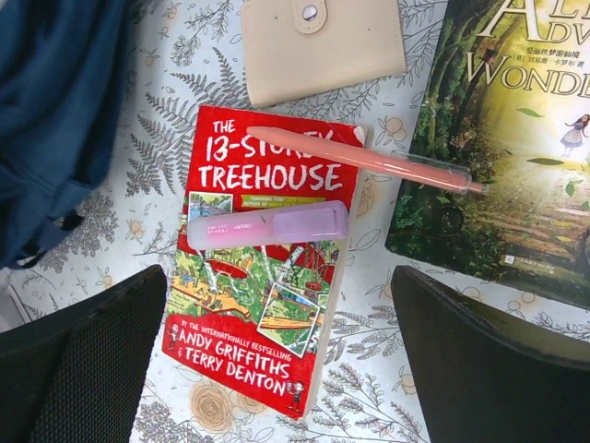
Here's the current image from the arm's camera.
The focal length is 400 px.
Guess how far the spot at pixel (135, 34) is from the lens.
33 cm
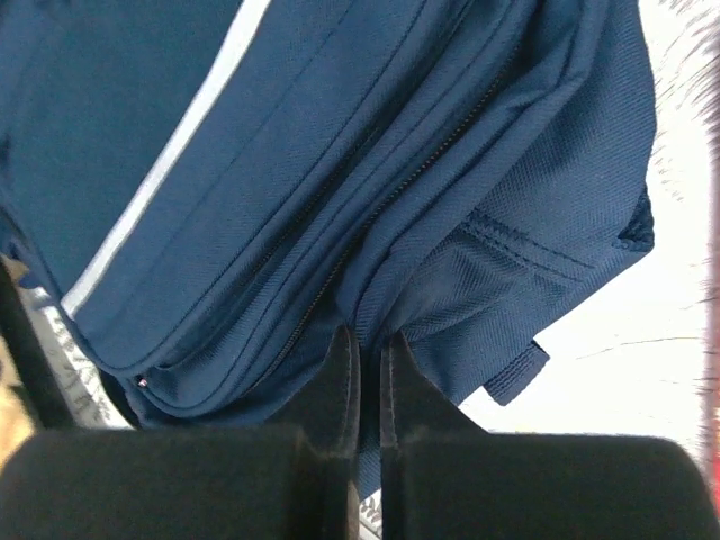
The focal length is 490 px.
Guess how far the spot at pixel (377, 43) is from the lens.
13 cm
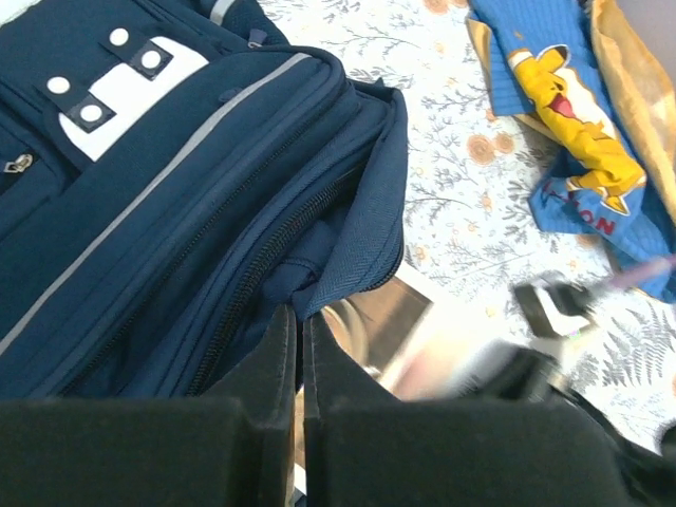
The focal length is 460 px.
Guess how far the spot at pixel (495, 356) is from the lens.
29 cm
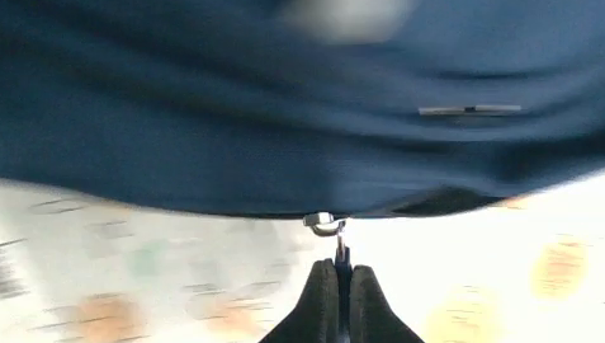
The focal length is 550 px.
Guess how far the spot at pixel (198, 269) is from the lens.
17 cm
